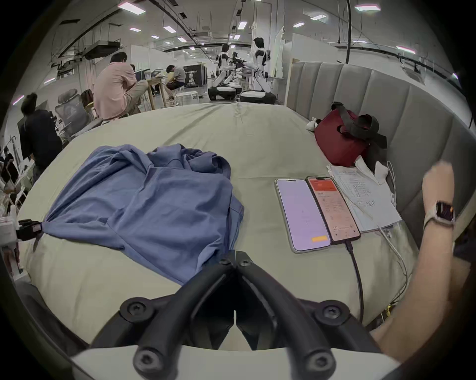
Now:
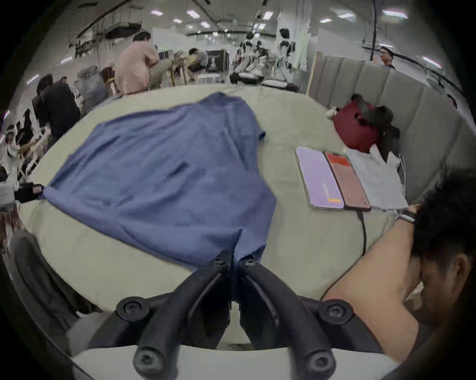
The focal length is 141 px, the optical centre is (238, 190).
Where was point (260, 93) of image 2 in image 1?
[237, 111]
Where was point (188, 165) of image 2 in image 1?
moved
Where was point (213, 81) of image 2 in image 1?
[191, 98]
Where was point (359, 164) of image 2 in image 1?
[344, 182]
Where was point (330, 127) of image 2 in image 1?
[311, 142]
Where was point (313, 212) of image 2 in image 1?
[296, 257]
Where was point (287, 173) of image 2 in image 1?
[267, 215]
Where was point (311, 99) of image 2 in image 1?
[290, 110]
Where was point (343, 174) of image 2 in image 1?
[328, 202]
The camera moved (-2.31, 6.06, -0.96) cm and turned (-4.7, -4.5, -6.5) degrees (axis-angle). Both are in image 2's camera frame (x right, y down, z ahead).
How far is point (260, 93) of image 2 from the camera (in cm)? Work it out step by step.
Same point in image 1: (237, 111)
Lens distortion: too large to triangulate
Depth by eye ≈ 62.4 cm
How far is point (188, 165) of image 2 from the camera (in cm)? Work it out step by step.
Same point in image 1: it moved, so can't triangulate
Depth by eye ≈ 22.8 cm
